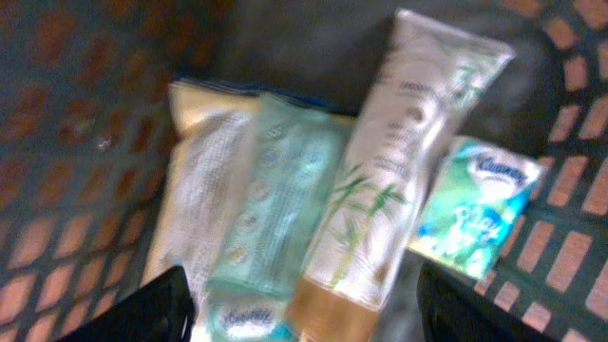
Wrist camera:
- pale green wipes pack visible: yep
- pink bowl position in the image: pink bowl not visible
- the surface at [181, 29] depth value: 8 inches
